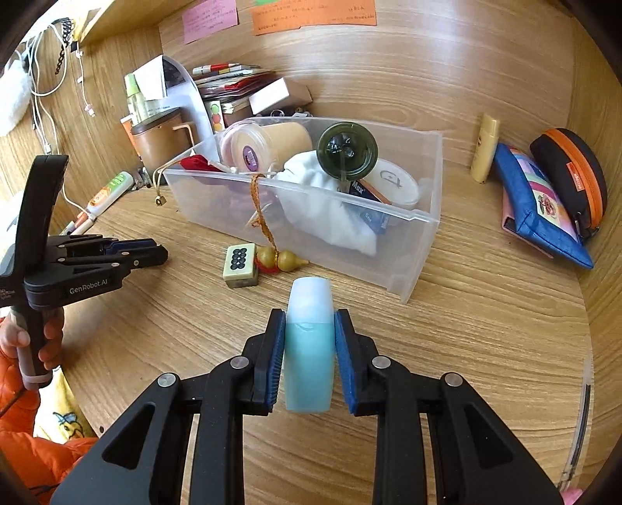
How far away from the viewer does the spot at pixel (x=380, y=332) sit in m? -> Along the camera's viewing axis, the spot at pixel (x=380, y=332) is 0.151 metres out.
Estimate how far from the lens the spot at pixel (x=288, y=376) is. In m, please. -> The spot at pixel (x=288, y=376) has a depth from the camera of 0.103 metres.
how far is it the spot at pixel (x=198, y=98) to the spot at pixel (x=406, y=338)
In m, please. -> The vector from the spot at pixel (x=198, y=98) to the spot at pixel (x=406, y=338) has a length of 0.395 metres.
Give the depth of the spot at pixel (x=407, y=150) relative to the camera. In m, please. -> In this image, the depth of the spot at pixel (x=407, y=150) is roughly 0.228 metres.
Given the spot at pixel (x=318, y=263) and the spot at pixel (x=442, y=103), return the one farther from the camera. -> Comparing the spot at pixel (x=442, y=103) and the spot at pixel (x=318, y=263), the more distant object is the spot at pixel (x=442, y=103).
Depth of the spot at pixel (x=406, y=338) from the viewer in m? -> From the lens, the spot at pixel (x=406, y=338) is about 0.146 metres away.
